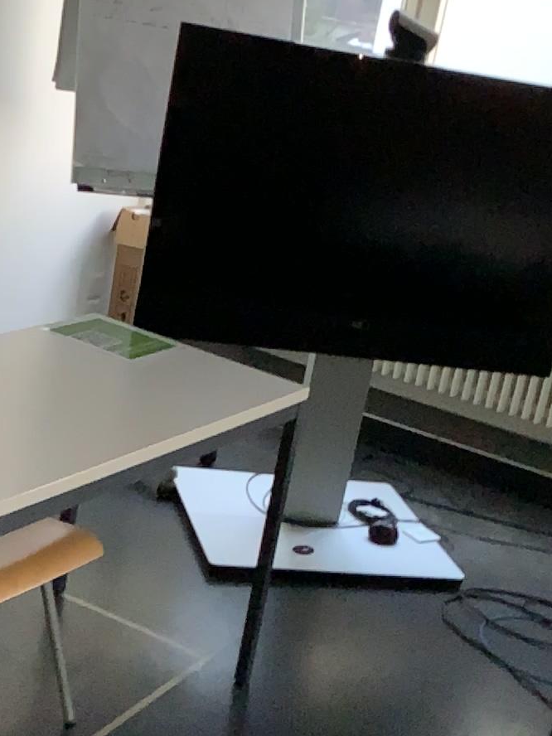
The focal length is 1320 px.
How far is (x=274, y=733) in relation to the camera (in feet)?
9.36

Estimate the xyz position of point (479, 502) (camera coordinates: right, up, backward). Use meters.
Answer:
(0.68, -0.45, -4.42)

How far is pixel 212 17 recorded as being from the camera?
12.7 ft

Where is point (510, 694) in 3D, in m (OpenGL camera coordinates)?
(0.57, -0.79, -3.20)

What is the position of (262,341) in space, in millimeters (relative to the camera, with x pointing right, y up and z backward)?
(-39, 76, -3708)

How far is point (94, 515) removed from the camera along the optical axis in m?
3.78

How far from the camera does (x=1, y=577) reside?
2258mm

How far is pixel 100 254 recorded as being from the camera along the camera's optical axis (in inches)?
181

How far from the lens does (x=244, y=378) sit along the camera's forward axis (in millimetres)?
2760

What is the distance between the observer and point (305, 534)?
386 centimetres

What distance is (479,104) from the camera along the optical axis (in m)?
3.65

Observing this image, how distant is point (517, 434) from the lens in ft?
15.3
